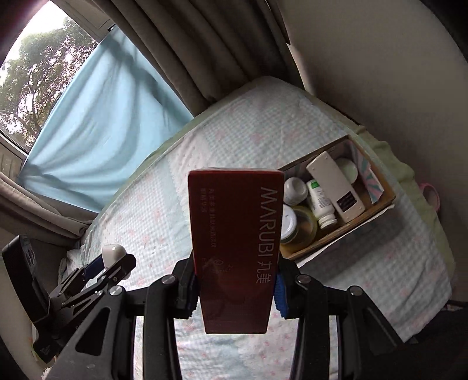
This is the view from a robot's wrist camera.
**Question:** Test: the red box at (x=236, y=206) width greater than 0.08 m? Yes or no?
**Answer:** no

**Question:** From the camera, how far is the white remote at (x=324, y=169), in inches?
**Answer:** 13.0 in

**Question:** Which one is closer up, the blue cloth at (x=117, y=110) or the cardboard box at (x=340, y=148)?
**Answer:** the cardboard box

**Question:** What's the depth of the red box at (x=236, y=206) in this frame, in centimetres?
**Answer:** 8.1 cm

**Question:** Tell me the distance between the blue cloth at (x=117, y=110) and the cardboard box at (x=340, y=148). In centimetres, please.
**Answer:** 101.4 cm

